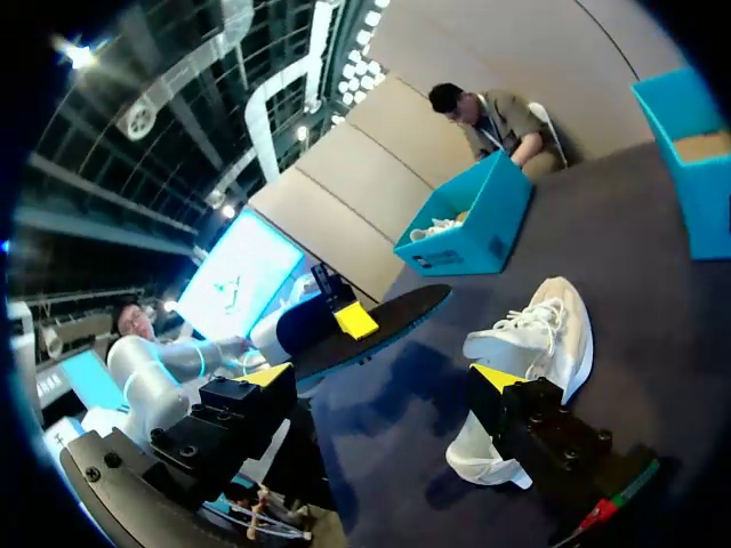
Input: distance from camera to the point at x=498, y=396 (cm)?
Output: 7.4 cm
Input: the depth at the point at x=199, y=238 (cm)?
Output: 535.2 cm
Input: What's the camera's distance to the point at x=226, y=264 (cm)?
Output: 158.1 cm
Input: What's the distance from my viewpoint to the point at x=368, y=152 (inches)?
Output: 90.7 in
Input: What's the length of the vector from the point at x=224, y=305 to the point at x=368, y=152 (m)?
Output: 2.029 m
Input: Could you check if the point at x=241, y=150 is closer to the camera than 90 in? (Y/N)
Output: N
